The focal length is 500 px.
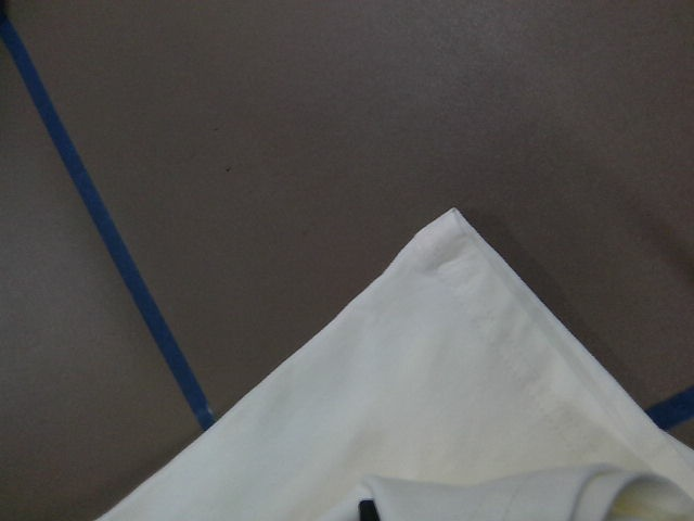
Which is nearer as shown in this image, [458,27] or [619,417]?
[619,417]

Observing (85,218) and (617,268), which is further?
(85,218)

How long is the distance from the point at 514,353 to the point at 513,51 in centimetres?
12.4

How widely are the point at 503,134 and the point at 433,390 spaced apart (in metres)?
0.109

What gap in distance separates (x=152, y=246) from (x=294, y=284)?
0.080 meters

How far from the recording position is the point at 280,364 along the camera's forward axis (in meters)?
0.231

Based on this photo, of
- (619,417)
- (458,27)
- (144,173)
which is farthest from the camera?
(144,173)

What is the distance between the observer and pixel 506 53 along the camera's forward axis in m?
0.208

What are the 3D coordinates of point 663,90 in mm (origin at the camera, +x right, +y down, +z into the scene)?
(121, -65, 192)

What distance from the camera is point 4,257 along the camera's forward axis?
0.280 meters

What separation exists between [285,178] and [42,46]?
0.547 ft

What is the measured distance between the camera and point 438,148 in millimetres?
215

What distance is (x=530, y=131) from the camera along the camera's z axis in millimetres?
205

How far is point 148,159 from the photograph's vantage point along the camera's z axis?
0.256m

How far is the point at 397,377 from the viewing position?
20.7cm

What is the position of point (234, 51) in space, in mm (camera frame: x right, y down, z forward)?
(-55, -101, 244)

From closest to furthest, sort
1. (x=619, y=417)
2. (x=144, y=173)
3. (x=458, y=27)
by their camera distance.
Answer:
(x=619, y=417), (x=458, y=27), (x=144, y=173)

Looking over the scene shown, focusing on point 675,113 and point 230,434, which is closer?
point 675,113

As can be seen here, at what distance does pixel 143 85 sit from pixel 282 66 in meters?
0.077

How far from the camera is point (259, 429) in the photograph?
226mm

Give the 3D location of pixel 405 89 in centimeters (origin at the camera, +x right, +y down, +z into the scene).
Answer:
(2.5, -7.4, 22.0)

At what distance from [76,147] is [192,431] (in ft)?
0.531

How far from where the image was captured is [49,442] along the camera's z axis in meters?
0.268
